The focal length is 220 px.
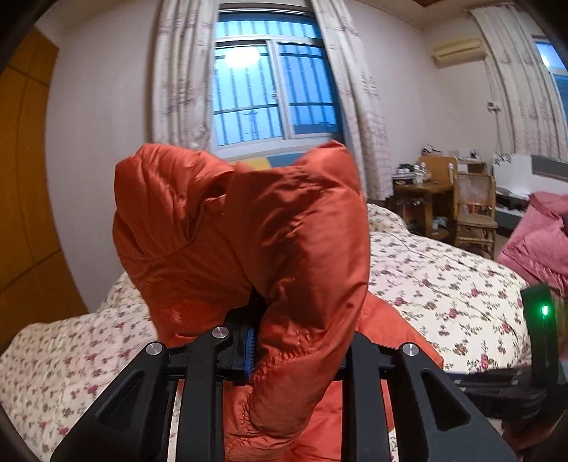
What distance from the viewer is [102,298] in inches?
48.79

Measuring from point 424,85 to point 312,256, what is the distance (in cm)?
285.7

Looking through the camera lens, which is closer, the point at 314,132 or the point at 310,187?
the point at 310,187

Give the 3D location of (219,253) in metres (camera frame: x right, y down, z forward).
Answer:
(-0.029, 0.008, 0.097)

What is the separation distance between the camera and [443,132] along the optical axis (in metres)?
1.860

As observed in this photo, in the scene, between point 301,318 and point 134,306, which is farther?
point 134,306

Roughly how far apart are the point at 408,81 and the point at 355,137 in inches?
50.53

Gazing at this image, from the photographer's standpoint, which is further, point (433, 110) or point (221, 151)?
point (433, 110)

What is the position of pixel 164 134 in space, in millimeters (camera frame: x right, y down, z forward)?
(-695, -601, 1048)

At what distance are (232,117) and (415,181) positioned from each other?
1567mm

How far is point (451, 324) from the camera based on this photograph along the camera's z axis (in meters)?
0.265

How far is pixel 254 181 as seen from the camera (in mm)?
79

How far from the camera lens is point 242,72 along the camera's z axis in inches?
54.59

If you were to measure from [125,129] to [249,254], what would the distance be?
1581mm

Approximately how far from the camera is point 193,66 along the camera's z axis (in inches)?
36.76

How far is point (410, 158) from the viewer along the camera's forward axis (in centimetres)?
182.1

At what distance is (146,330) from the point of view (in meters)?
0.381
